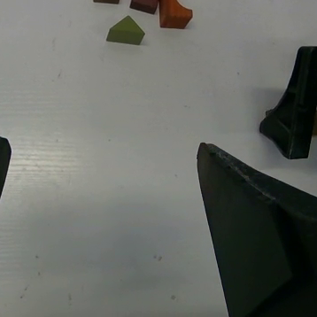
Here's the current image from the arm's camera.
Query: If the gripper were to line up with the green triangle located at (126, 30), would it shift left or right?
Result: Right
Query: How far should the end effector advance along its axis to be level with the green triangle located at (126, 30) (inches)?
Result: 8.4 in
